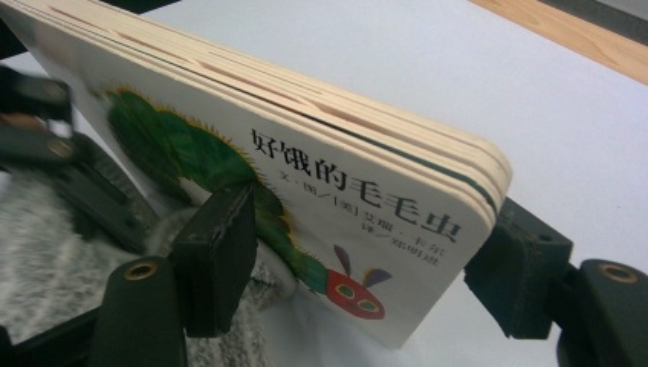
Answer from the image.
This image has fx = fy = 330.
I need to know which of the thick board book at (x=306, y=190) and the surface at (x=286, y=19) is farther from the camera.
Between the thick board book at (x=306, y=190) and the surface at (x=286, y=19), the greater distance from the camera belongs to the surface at (x=286, y=19).
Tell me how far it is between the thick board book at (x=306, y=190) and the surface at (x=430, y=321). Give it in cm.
The actual distance between the thick board book at (x=306, y=190) and the surface at (x=430, y=321) is close to 12.5 cm.
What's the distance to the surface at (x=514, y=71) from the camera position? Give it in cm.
The surface at (x=514, y=71) has a depth from the camera of 27.2 cm.
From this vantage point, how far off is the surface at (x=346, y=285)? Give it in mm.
The surface at (x=346, y=285) lies at roughly 126 mm from the camera.
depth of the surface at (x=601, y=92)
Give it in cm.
From where the picture was taken, the surface at (x=601, y=92) is about 25.3 cm away.
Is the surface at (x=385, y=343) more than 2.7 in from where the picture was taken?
Yes.
